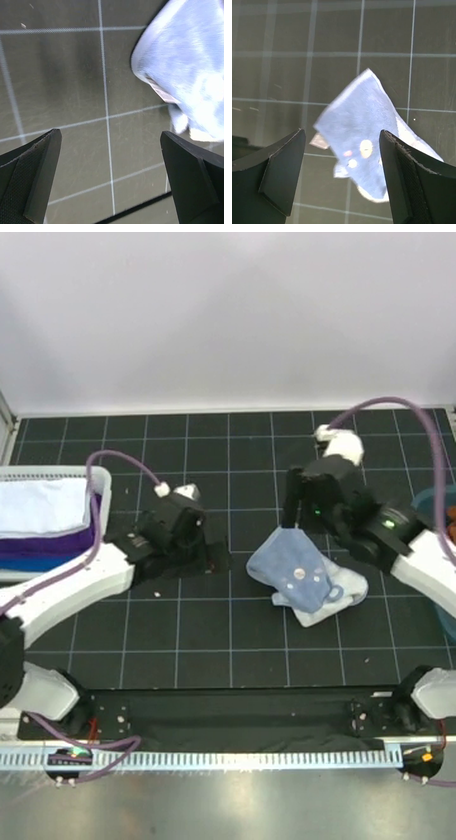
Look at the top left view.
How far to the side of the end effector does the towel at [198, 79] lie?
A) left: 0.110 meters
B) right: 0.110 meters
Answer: B) right: 0.110 meters
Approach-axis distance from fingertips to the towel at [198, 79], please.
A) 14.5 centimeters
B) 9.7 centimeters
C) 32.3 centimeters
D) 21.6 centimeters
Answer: B) 9.7 centimeters
